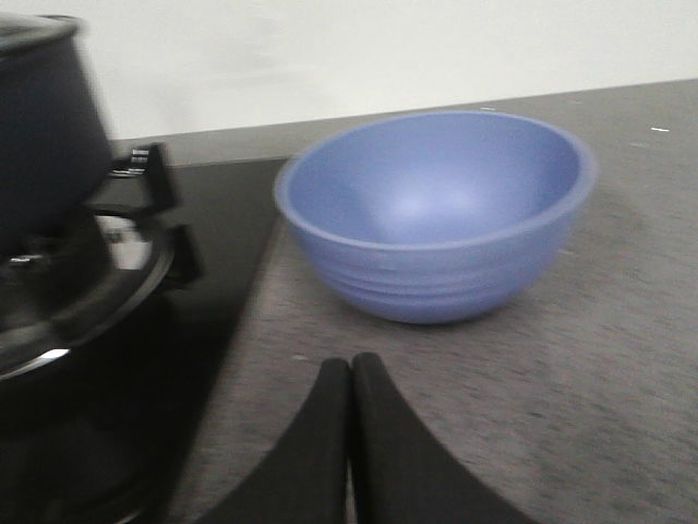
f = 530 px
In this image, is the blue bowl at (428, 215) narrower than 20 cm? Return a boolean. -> true
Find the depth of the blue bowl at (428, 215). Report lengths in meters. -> 0.333 m
